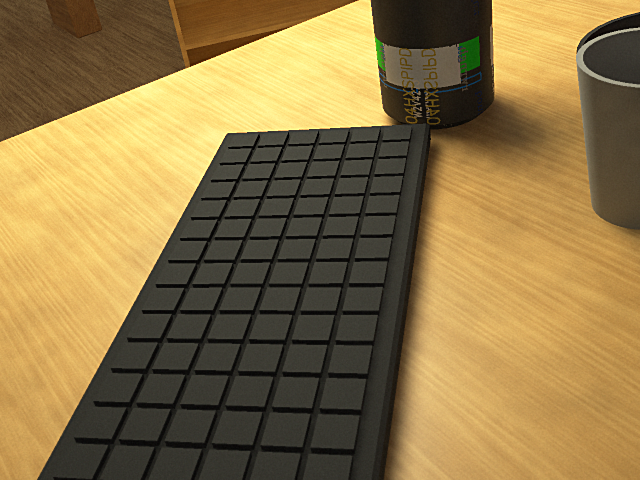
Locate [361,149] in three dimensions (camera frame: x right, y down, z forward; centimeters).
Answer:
(2.4, -5.2, 47.2)

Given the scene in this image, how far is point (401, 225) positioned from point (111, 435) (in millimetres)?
174

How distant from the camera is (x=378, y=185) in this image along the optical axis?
0.44 meters

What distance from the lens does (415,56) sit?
0.48 metres

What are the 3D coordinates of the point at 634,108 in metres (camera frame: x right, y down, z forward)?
(0.137, -0.057, 0.357)

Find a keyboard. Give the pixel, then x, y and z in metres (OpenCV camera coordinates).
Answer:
(265,319), at (-0.024, 0.035, 0.360)

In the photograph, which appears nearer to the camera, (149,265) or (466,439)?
(466,439)

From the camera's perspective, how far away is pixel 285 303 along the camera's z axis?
367 millimetres

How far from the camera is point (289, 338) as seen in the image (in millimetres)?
352

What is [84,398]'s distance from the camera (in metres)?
0.34

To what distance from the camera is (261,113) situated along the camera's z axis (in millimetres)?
570

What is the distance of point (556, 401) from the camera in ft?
1.05

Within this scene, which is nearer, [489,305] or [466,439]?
[466,439]

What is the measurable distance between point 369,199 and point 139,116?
240 mm

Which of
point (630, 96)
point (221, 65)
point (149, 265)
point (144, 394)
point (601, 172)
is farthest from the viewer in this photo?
point (221, 65)

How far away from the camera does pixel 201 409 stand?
0.33 m

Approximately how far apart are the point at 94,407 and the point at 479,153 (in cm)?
26.7

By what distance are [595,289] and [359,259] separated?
0.355 feet
